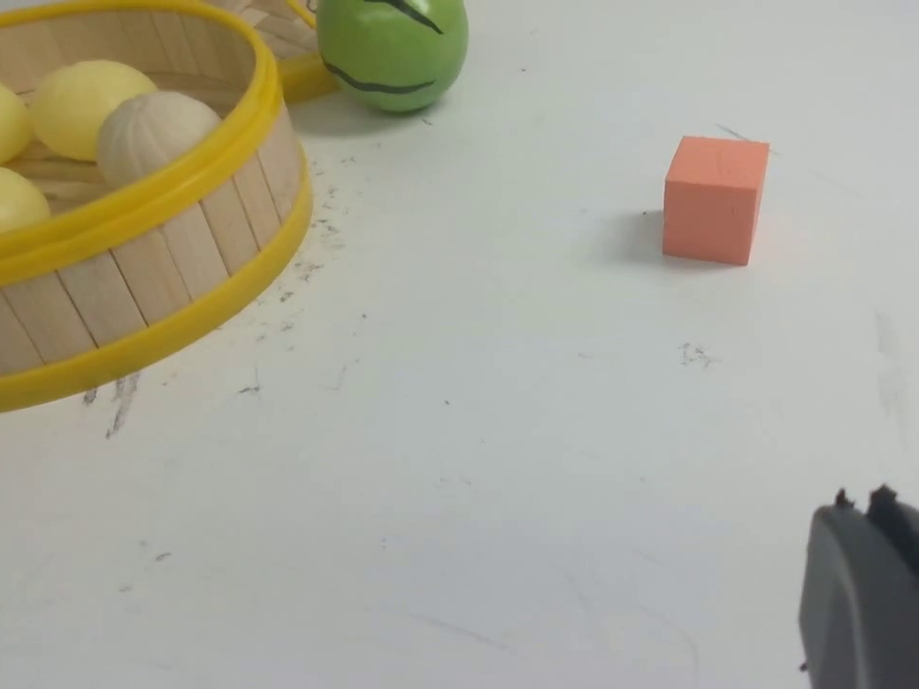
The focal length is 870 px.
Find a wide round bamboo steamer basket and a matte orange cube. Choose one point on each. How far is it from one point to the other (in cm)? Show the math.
Wide round bamboo steamer basket: at (39, 309), depth ≈ 29.7 cm
Matte orange cube: at (716, 175), depth ≈ 32.8 cm
Gap in the image plane ≈ 24.3 cm
Depth gap = 32.8 - 29.7 = 3.1 cm
Straight-line distance = √(gap in the image plane² + depth gap²) = √(24.3² + 3.1²) = 24.5 cm
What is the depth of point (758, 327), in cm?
31.9
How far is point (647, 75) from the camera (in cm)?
46.6
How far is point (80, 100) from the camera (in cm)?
37.3
